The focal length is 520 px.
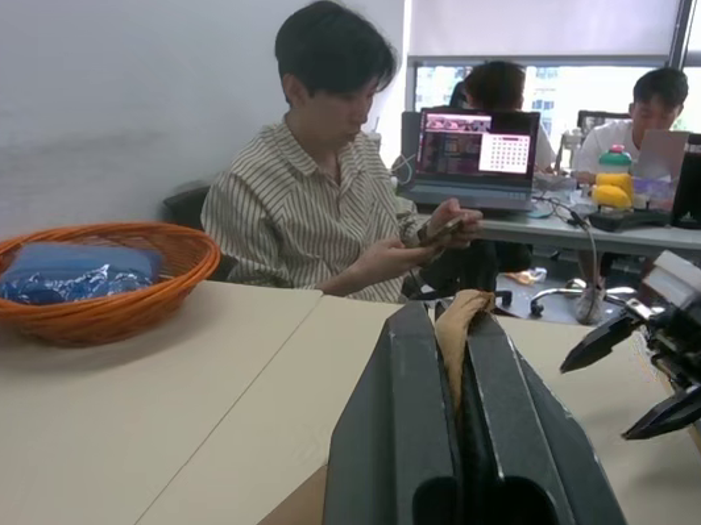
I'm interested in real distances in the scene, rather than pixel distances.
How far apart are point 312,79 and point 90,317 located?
514 mm

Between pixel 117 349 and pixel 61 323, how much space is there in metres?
0.067

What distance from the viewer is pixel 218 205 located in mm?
905

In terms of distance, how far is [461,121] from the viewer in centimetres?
138.0

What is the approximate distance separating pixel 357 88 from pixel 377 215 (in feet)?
0.901

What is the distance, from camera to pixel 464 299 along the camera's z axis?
8.6 centimetres

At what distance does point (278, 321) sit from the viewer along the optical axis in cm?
64.9

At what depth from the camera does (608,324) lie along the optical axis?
42.8cm

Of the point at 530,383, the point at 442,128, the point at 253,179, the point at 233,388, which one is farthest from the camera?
the point at 442,128

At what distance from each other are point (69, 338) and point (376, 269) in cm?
49.1

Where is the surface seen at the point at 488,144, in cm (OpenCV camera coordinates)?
(36.5, -31.4, 137.4)

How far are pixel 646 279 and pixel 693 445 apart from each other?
152 millimetres

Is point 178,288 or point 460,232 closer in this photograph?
point 178,288

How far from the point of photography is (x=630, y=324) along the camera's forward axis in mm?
417

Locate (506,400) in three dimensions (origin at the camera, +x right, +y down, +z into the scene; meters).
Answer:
(0.020, 0.018, 0.065)

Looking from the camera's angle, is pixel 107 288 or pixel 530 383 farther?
pixel 107 288

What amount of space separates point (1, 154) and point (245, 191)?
0.338 metres

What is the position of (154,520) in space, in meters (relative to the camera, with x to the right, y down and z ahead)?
(-0.134, 0.177, 0.356)

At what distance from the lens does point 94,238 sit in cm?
83.0

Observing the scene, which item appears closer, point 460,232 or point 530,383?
point 530,383

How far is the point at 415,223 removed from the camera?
112.0cm

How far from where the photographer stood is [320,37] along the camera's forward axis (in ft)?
2.774

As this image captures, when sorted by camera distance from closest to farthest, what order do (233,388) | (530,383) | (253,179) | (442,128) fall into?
(530,383) → (233,388) → (253,179) → (442,128)
